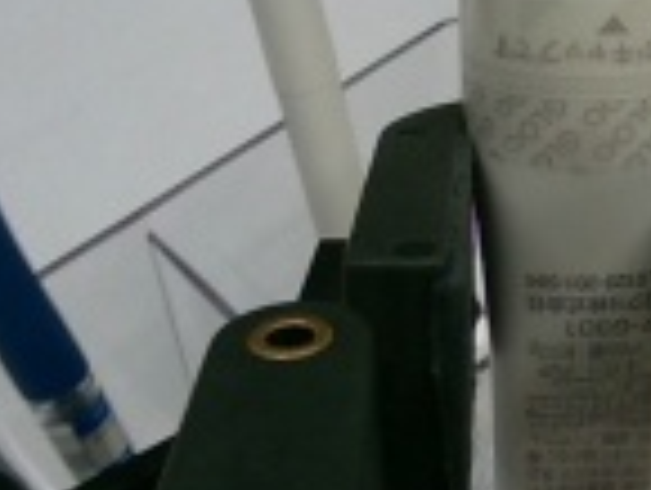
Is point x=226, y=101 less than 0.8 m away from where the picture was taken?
yes
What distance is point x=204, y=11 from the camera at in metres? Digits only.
0.369
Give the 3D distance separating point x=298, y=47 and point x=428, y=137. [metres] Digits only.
0.082
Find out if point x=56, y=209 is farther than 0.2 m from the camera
yes
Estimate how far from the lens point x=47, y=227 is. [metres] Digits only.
0.313
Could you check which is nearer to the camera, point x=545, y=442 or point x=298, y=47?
point x=545, y=442
